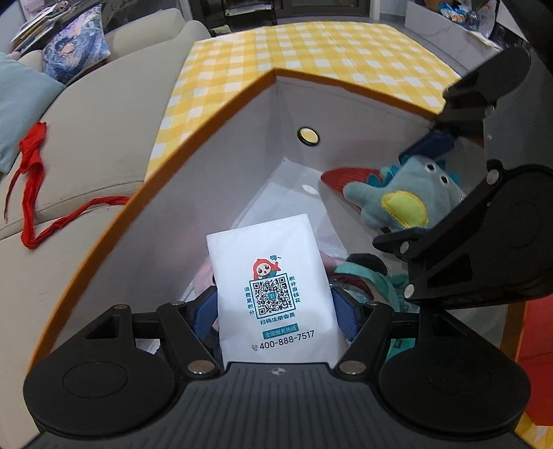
Query: If I'm looking through this camera, how far away is the beige sofa seen at (90, 131)?
Result: roughly 0.359 m
Query: If I'm looking through this camera, how far away is the open orange-rimmed storage box seen at (214, 114)?
Result: roughly 0.151 m
Query: If I'm looking through this camera, how far away is point (148, 285)?
Result: roughly 0.159 m
Query: If I'm looking through this camera, how far away is the white tissue pack seen at (277, 294)?
Result: roughly 0.128 m
